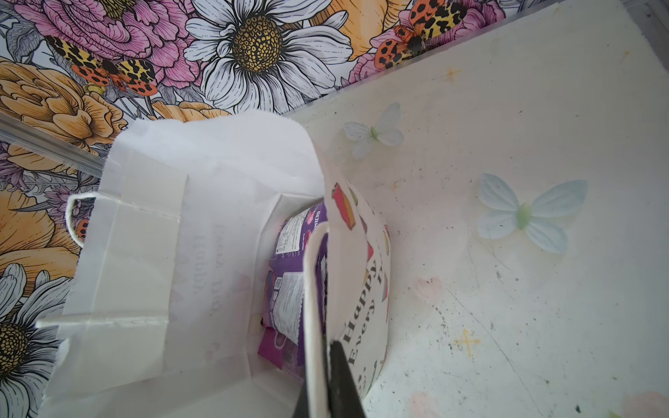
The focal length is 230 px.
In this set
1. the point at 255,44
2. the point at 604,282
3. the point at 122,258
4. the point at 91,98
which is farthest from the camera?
the point at 91,98

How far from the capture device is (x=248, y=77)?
466mm

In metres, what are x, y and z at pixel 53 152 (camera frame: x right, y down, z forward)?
(-0.717, -0.172, 0.613)

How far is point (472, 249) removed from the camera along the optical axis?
29.4 cm

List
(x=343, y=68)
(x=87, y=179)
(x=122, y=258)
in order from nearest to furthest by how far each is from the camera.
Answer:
1. (x=122, y=258)
2. (x=343, y=68)
3. (x=87, y=179)

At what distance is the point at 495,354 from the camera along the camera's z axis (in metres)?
0.256

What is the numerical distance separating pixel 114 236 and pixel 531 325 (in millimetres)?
400

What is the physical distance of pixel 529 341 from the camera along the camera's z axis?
0.247 m

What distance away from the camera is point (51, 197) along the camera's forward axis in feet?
1.996

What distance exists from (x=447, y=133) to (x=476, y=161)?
0.193 ft

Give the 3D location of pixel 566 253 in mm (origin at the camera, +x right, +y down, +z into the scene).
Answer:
(260, 32, 255)

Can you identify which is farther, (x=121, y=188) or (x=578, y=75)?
(x=578, y=75)

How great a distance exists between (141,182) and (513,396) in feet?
1.310

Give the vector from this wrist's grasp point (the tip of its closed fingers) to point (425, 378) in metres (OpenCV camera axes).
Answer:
(0.116, 0.122, 0.181)

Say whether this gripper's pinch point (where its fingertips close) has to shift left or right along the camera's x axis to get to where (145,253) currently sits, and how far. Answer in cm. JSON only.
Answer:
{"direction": "left", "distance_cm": 15.1}

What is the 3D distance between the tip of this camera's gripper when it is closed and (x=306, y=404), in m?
0.034

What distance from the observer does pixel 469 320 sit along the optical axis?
0.898 ft

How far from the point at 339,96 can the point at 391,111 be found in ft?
0.396

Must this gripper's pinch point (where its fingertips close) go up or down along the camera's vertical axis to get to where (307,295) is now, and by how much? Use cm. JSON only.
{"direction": "up", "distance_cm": 2.6}

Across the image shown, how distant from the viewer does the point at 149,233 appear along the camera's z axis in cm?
19.6

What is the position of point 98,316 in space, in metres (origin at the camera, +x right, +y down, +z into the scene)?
(-0.167, 0.064, 0.169)

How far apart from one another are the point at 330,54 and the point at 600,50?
1.229ft

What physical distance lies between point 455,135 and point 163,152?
0.364 meters

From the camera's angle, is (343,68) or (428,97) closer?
(428,97)

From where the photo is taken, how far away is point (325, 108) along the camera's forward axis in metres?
0.475

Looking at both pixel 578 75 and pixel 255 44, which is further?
pixel 255 44

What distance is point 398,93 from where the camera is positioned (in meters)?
0.410
